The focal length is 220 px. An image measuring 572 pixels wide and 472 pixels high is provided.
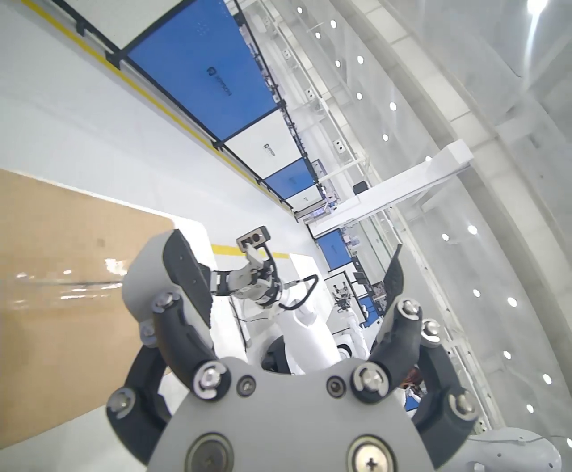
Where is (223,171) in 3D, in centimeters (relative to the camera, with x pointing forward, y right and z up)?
(291.6, -93.5, 89.1)

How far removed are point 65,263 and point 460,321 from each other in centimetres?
779.7

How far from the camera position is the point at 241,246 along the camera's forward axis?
453 millimetres

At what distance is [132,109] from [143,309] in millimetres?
2302

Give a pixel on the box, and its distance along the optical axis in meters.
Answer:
[58,277], 0.194 meters

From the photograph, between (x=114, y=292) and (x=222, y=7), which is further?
(x=222, y=7)

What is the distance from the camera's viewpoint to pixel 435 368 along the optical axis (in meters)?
0.069

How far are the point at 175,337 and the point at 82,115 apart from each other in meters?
1.844

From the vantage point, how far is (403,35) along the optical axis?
4698 millimetres

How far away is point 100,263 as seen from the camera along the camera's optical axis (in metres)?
0.237

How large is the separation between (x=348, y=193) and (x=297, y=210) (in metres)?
1.723

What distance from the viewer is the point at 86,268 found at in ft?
0.726

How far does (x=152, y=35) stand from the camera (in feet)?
5.314

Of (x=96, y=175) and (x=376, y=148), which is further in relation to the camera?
(x=376, y=148)

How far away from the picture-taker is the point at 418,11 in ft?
13.622

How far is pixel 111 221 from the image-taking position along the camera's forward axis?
272 mm

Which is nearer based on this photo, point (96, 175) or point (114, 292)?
point (114, 292)

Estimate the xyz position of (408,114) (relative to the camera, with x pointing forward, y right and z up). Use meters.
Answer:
(5.229, 2.917, 3.066)
